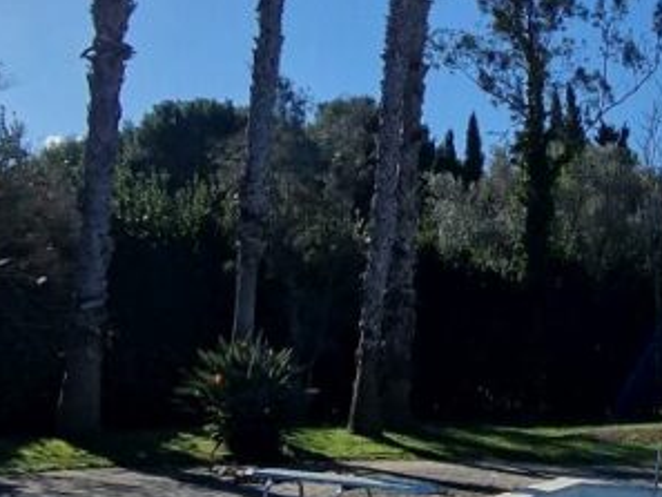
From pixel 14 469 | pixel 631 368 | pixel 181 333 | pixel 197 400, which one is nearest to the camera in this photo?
pixel 14 469

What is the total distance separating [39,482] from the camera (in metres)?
11.2

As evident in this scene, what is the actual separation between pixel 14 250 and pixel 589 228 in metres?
14.7

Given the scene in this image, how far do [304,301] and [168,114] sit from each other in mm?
24200

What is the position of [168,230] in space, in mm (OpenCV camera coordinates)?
(-2300, -274, 18005)

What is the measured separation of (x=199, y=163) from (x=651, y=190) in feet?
62.2

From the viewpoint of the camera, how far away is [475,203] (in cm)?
3111

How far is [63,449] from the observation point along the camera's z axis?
13600 mm

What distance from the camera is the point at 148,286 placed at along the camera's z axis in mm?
17739

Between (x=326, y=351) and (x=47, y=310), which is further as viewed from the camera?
(x=326, y=351)

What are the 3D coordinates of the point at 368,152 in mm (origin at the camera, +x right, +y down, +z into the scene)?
(1182, -2907, 36933)

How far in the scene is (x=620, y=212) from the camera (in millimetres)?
26768

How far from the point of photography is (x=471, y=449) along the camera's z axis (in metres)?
15.3

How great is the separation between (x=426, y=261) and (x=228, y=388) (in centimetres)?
854

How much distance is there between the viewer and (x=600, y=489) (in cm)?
795

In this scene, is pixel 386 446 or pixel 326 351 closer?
pixel 386 446

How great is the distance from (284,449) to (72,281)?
3.62 meters

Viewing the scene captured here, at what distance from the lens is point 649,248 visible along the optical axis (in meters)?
24.3

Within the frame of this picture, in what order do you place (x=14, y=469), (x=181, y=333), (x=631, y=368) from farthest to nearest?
1. (x=631, y=368)
2. (x=181, y=333)
3. (x=14, y=469)

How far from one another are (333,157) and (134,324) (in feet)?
64.3

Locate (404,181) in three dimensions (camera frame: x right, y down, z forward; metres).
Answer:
(1.05, -0.94, 17.16)

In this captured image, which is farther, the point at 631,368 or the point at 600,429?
the point at 631,368

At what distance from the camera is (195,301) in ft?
59.8
